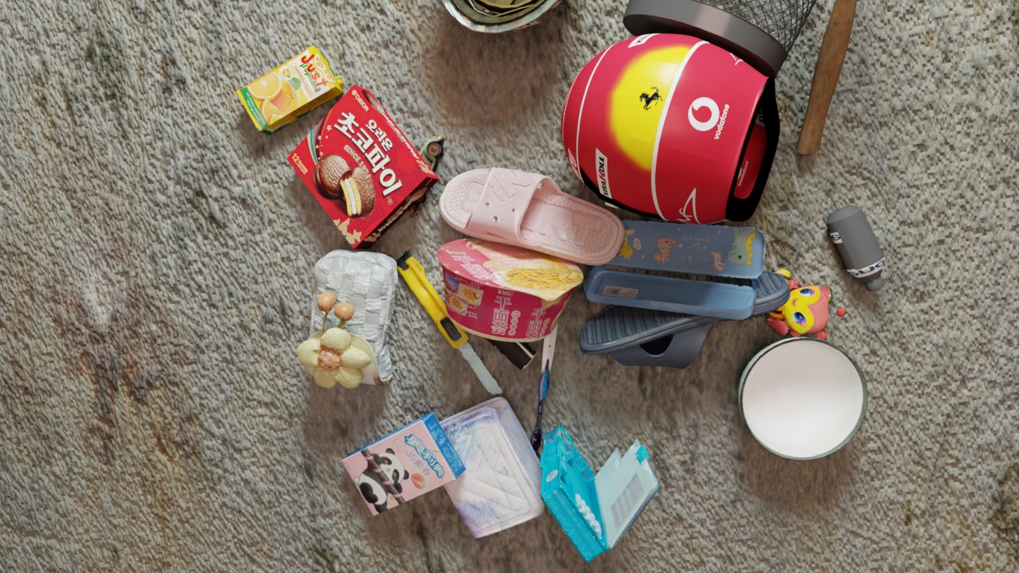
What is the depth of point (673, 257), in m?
0.875
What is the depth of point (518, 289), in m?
0.854
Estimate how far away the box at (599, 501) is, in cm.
86.6
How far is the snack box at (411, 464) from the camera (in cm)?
94.9
